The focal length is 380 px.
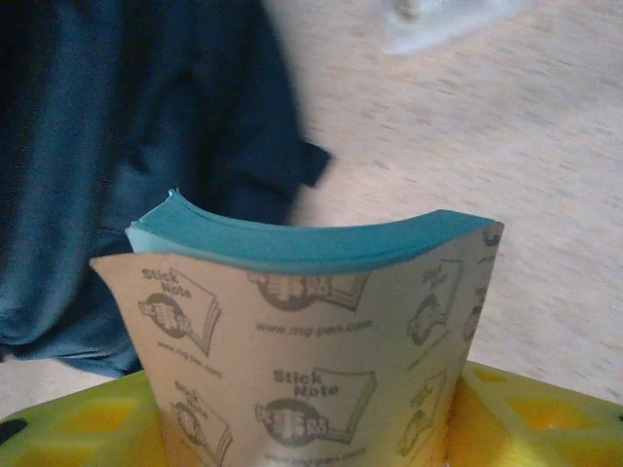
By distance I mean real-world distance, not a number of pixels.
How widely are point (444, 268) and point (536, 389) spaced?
0.036 meters

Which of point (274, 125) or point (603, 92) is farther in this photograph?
point (274, 125)

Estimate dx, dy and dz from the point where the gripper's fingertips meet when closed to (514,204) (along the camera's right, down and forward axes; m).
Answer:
(0.107, -0.052, 0.111)

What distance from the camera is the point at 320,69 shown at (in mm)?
249

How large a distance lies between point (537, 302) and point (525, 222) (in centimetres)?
4.3

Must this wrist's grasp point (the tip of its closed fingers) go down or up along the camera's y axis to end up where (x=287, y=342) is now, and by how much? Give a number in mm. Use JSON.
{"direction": "up", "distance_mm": 20}

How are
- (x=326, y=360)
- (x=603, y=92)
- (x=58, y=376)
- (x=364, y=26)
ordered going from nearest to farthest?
1. (x=326, y=360)
2. (x=603, y=92)
3. (x=364, y=26)
4. (x=58, y=376)

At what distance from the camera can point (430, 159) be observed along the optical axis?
221 mm

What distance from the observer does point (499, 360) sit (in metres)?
0.206

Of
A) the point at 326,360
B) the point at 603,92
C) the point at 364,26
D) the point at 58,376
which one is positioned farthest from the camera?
the point at 58,376

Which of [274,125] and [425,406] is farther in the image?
[274,125]

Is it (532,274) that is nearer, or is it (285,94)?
(532,274)

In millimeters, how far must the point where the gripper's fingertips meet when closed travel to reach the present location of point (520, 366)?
157

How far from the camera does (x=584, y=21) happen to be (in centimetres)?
19.1

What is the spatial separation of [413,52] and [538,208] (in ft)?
0.377

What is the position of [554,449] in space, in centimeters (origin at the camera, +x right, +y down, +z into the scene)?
(3.6, 3.1, 5.5)

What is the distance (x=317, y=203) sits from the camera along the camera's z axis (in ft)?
0.818

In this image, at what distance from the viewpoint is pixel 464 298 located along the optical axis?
0.217 ft

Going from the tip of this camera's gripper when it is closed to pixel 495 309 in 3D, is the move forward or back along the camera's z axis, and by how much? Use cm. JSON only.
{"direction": "forward", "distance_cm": 11.4}

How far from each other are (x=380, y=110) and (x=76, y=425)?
0.216 metres

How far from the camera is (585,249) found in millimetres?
191

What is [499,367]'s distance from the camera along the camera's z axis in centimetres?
20.6

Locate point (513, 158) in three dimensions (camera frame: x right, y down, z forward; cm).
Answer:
(10.8, -4.3, 20.4)

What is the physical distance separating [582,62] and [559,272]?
10.7 cm

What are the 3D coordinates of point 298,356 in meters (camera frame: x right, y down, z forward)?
(-0.002, 0.017, 0.054)

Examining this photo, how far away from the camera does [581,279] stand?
19.1cm
